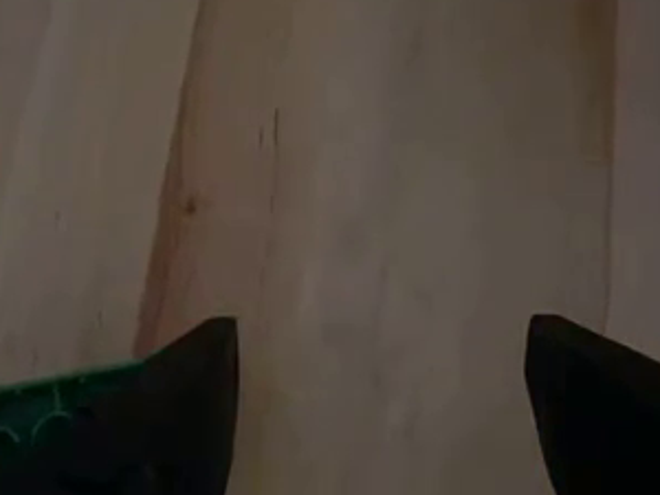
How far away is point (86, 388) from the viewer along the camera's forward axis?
0.183 meters

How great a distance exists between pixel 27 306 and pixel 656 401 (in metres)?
0.180

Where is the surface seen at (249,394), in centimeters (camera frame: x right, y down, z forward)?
(-2.3, 4.2, 20.5)

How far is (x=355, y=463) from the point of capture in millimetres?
203

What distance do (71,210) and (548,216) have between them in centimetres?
14.6

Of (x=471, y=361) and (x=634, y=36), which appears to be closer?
(x=471, y=361)

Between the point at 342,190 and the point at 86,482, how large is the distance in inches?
6.54

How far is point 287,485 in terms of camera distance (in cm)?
20.1

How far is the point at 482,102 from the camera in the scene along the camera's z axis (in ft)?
0.751

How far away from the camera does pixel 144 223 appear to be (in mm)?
215

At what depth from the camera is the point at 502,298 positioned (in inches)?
8.48

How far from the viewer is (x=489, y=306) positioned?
215 mm

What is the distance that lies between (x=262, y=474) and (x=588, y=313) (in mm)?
107

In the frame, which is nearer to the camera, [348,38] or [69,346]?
[69,346]

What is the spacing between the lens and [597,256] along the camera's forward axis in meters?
0.220

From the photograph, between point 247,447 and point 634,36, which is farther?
point 634,36

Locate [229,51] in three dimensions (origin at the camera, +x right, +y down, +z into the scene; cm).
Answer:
(-3.2, -6.3, 22.8)
